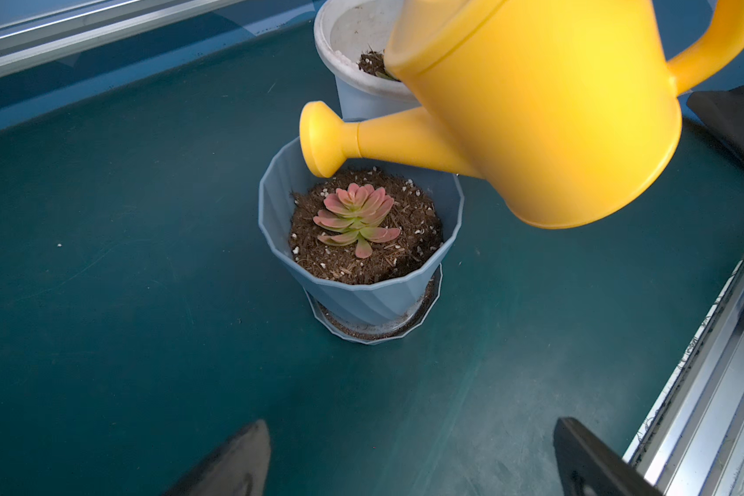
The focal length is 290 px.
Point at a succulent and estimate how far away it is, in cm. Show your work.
Pixel: (360, 206)
Opposite edges: (323, 242), (390, 196)
Apparent size = sqrt((390 - 323)^2 + (242 - 196)^2) = 81 px
Real size: about 6.1 cm
Distance = focal length * real size / apparent size = 290 * 6.1 / 81 = 21.8 cm
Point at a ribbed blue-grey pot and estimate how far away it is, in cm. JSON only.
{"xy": [378, 303], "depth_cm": 19.5}
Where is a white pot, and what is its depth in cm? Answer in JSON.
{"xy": [357, 18], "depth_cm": 29.1}
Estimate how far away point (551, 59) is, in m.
0.089
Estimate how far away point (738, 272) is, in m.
0.347
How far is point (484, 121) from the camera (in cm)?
10.7
